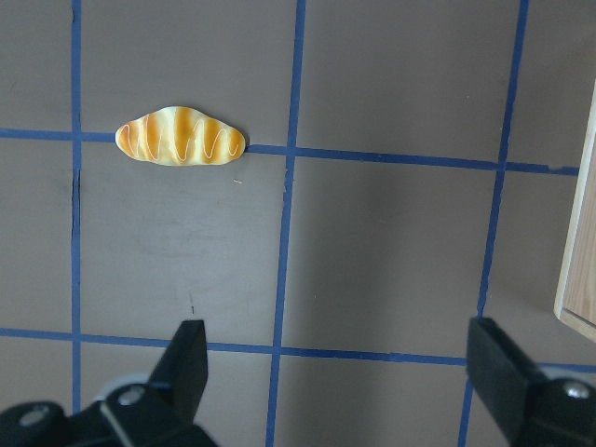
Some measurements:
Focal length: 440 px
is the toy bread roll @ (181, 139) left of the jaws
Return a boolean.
True
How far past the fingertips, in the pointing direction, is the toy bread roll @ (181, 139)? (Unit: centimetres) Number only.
26.2
